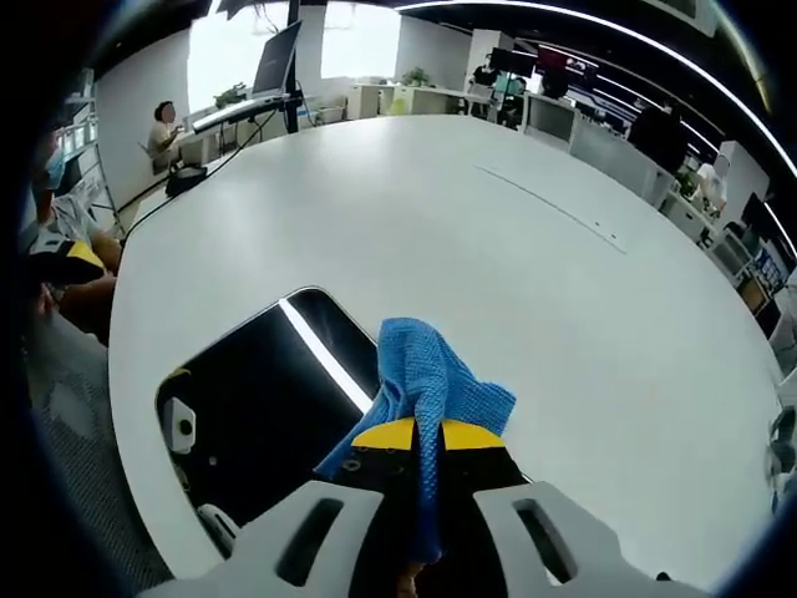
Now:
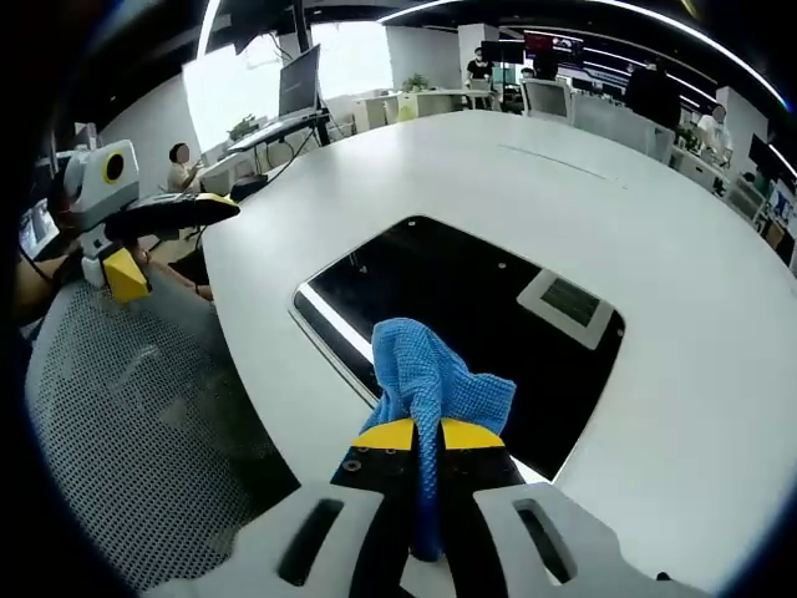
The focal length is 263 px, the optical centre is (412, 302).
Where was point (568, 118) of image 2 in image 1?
[568, 144]
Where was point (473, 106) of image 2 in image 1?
[469, 111]
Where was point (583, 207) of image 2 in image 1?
[568, 291]
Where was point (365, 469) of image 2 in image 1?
on the gripper
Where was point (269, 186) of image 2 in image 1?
[207, 181]
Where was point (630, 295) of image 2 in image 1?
[591, 466]
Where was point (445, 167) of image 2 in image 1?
[397, 194]
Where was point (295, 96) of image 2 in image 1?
[271, 73]
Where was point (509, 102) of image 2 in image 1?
[507, 113]
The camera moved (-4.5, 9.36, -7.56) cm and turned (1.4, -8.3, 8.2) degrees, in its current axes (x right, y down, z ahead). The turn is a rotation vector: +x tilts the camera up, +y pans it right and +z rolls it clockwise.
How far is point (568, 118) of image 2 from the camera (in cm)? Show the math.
Match in image 1: (568, 144)
Lens distortion: too large to triangulate
Depth ≈ 126.4 cm
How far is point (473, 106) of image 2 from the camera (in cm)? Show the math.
Match in image 1: (469, 111)
Lens distortion: too large to triangulate
Depth ≈ 306.2 cm
